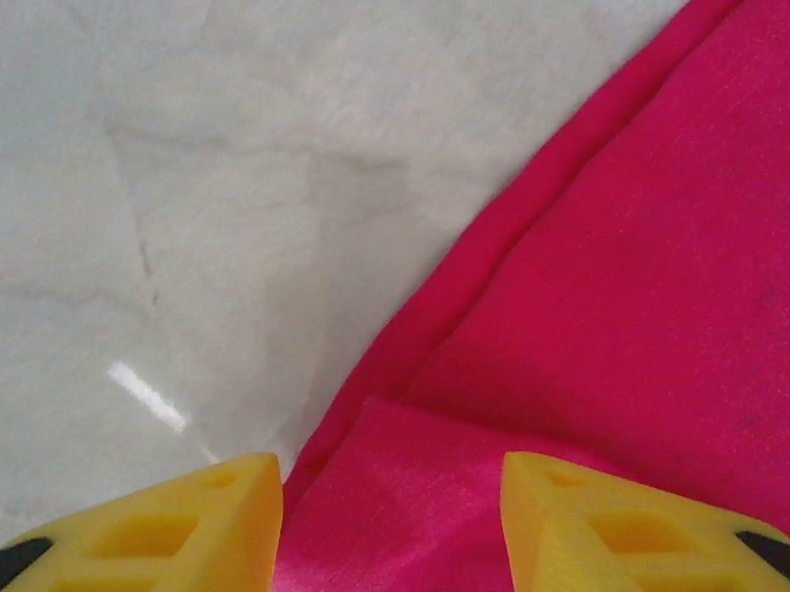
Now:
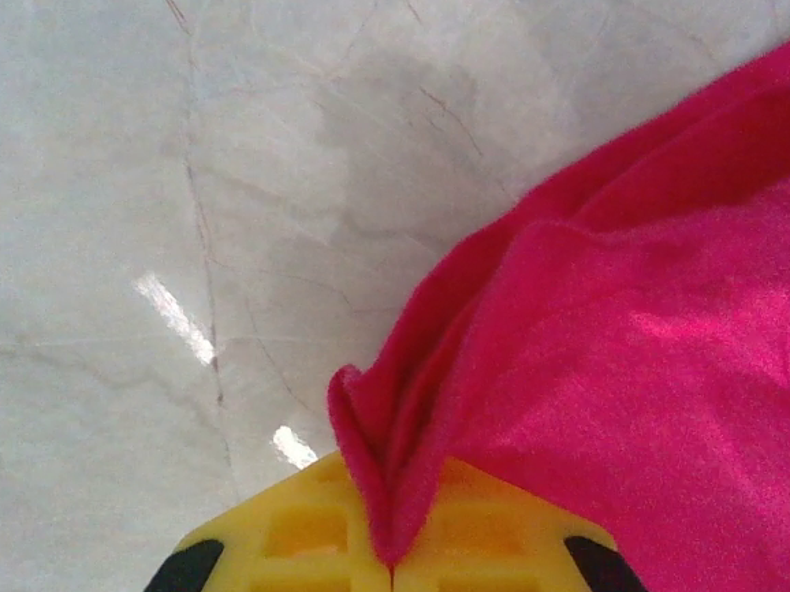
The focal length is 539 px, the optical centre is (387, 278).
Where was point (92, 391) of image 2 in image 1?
[58, 311]
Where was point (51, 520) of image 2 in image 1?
[38, 427]
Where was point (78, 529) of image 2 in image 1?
[61, 432]
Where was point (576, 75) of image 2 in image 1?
[355, 22]
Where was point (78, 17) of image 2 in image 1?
[15, 37]
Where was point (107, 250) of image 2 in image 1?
[56, 199]
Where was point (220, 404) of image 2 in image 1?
[156, 303]
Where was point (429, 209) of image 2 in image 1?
[278, 129]
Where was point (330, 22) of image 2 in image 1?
[185, 14]
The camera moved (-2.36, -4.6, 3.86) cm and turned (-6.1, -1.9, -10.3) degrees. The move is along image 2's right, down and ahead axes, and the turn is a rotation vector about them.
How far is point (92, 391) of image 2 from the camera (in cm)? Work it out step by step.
In image 1: (58, 311)
Lens distortion: small
With the camera's turn undone = (58, 311) rotated by (6.1, 1.9, 10.3) degrees = (85, 197)
Parallax in y = 197 - 391 = -194 px
Pixels from centre = 197 - 278 = -81 px
Depth = (focal length * move down - pixels from centre * move ahead) / parallax = (539 * (-4.6) - (-81) * 3.86) / (-194) = (-2479.4 - (-312.66)) / (-194) = -2166.74 / (-194) = 11.2 cm
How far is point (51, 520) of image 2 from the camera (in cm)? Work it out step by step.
In image 1: (38, 427)
Lens distortion: small
With the camera's turn undone = (38, 427) rotated by (6.1, 1.9, 10.3) degrees = (53, 304)
Parallax in y = 304 - 520 = -216 px
Pixels from centre = 304 - 278 = 26 px
Depth = (focal length * move down - pixels from centre * move ahead) / parallax = (539 * (-4.6) - 26 * 3.86) / (-216) = (-2479.4 - 100.36) / (-216) = -2579.76 / (-216) = 11.9 cm
